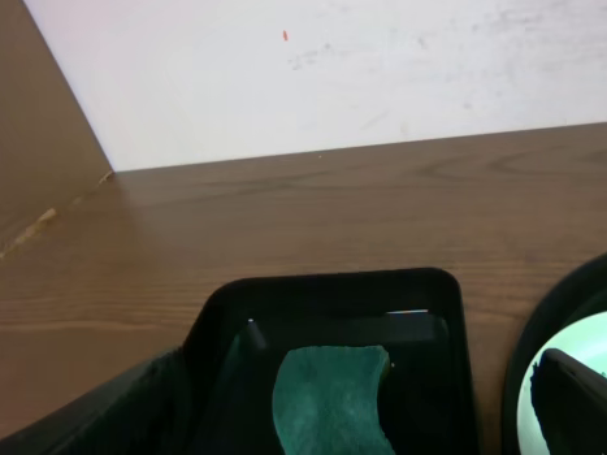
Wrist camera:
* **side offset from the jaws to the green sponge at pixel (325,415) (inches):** 0.8 to the left
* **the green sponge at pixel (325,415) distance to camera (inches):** 9.3
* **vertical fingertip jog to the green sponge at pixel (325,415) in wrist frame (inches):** 5.1 down
